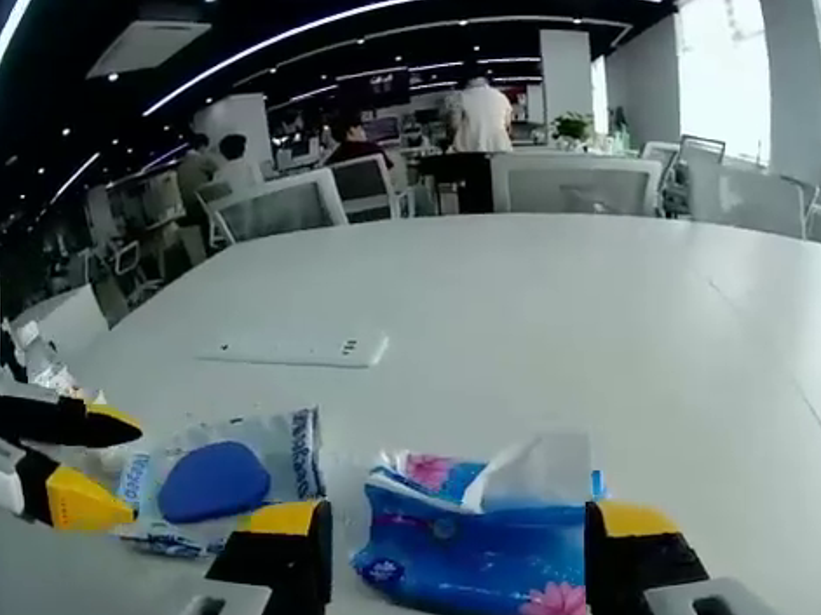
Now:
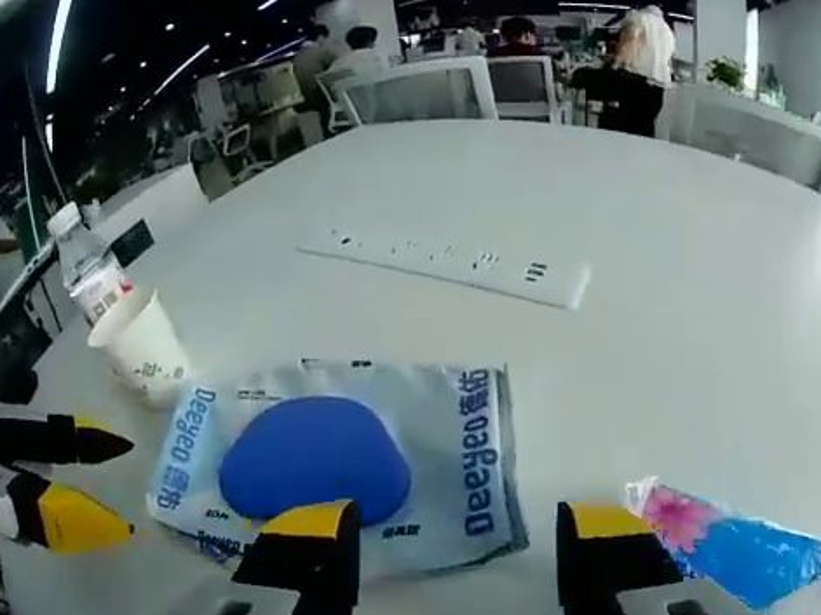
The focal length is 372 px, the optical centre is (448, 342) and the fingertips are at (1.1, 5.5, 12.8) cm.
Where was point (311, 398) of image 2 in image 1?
[209, 445]
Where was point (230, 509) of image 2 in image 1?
[166, 520]
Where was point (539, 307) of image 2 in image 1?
[350, 370]
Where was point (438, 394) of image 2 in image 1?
[281, 429]
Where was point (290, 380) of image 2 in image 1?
[196, 438]
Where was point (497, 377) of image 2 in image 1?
[313, 412]
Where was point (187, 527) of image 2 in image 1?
[141, 535]
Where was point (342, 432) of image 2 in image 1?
[230, 461]
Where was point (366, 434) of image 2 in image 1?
[244, 459]
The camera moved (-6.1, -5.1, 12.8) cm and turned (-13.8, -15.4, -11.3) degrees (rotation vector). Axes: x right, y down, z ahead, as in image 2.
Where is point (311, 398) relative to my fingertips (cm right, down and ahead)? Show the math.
In image 1: (209, 445)
Lens distortion: too large to triangulate
Depth by eye ≈ 21.1 cm
Right of the camera ≈ -8.3 cm
Down from the camera ≈ 3.4 cm
Offset = (right, down, depth) - fingertips = (-8.3, 3.4, 21.1) - (1.1, 5.5, 12.8) = (-9.4, -2.1, 8.3) cm
Would closing now pinch that exact spot? no
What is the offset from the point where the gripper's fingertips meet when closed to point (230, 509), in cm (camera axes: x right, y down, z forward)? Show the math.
In image 1: (166, 520)
Lens distortion: too large to triangulate
Depth by eye ≈ 16.7 cm
Right of the camera ≈ -12.3 cm
Down from the camera ≈ 9.4 cm
Offset = (right, down, depth) - fingertips = (-12.3, 9.4, 16.7) - (1.1, 5.5, 12.8) = (-13.4, 3.9, 3.9) cm
Would closing now pinch that exact spot? no
